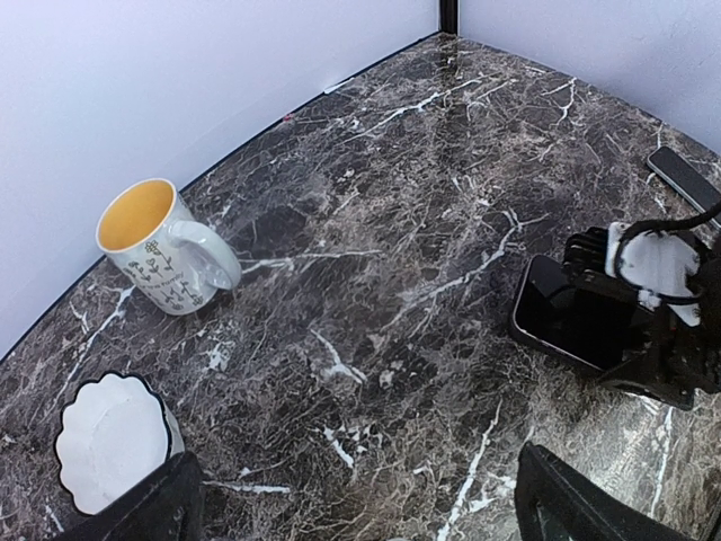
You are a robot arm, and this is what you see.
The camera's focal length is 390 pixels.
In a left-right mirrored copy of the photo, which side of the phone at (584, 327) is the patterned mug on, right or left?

Right.

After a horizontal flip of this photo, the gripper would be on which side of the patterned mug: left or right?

Left.

